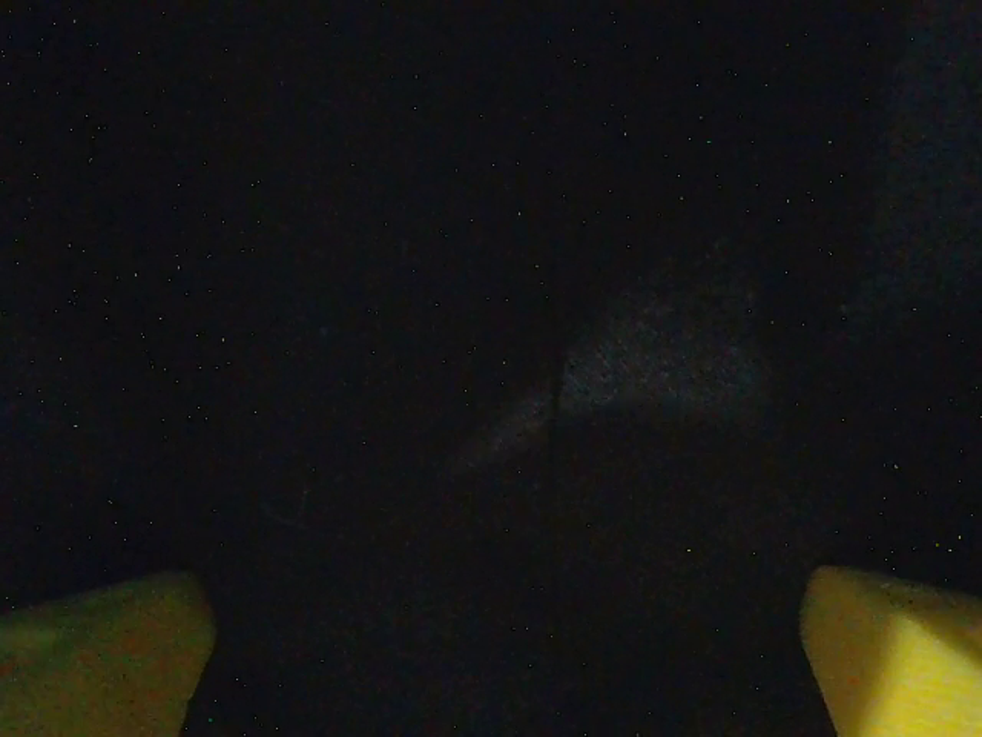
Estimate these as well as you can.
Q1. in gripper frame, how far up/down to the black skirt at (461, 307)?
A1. Up 4.0 cm

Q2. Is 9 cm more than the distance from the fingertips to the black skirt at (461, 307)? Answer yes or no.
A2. Yes

